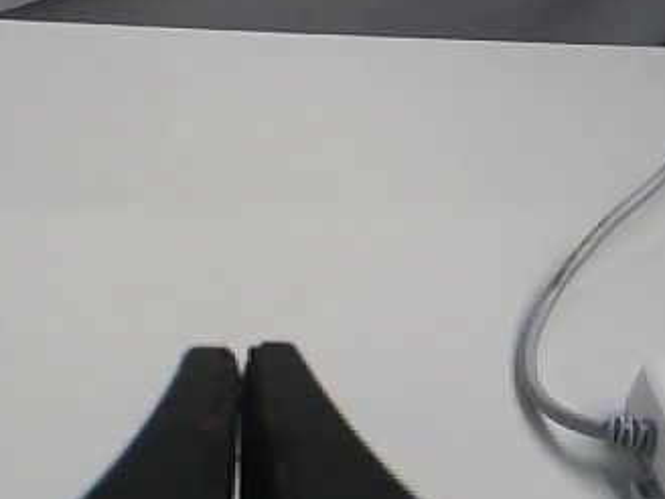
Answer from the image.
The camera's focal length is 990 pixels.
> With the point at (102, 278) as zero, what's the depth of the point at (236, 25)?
569 millimetres
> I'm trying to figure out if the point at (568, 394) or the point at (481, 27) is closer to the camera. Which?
the point at (568, 394)
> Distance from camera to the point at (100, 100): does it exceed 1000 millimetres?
no
